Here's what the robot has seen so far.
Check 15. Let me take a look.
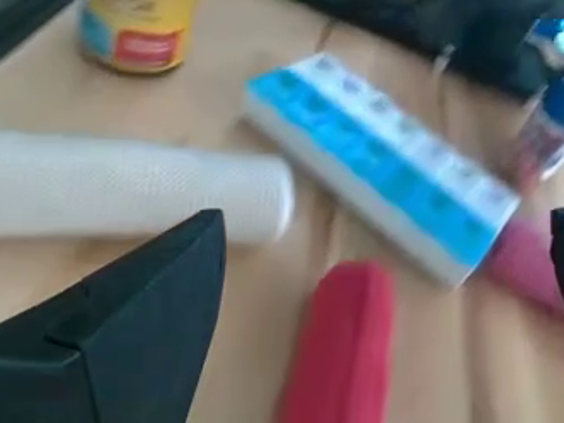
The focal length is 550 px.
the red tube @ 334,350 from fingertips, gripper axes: Left 0.016m, down 0.117m, forward 0.096m
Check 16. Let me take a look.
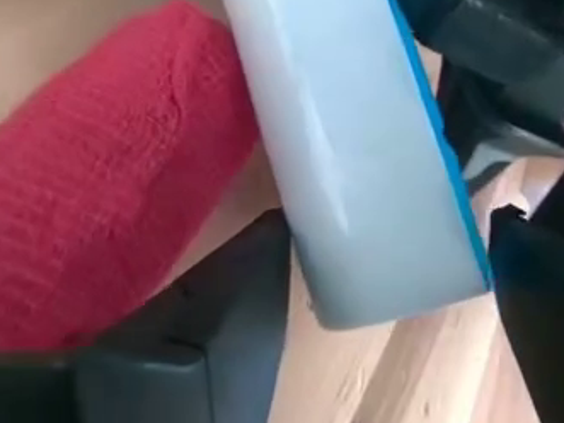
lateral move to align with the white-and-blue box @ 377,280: Left 0.005m
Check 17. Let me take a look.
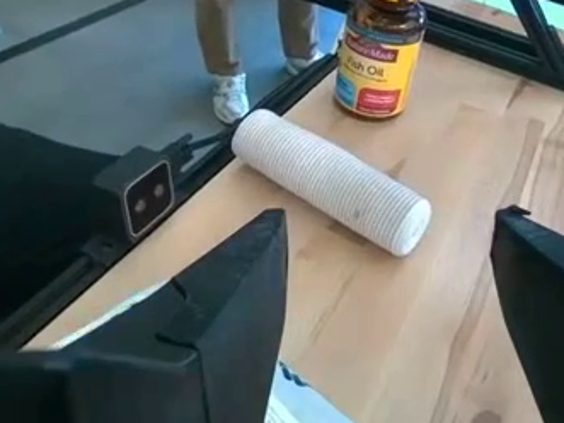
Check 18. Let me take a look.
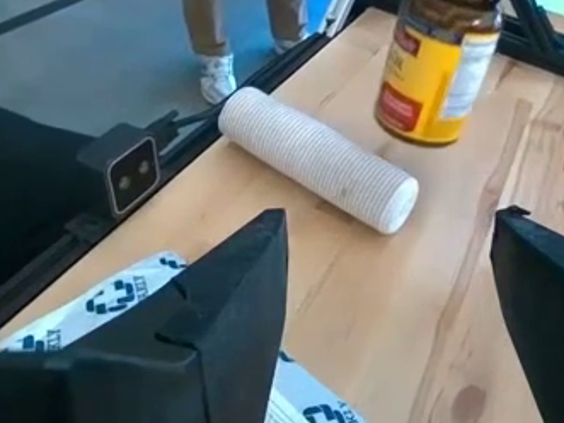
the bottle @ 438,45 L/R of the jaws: Right
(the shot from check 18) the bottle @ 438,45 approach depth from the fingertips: 0.269m
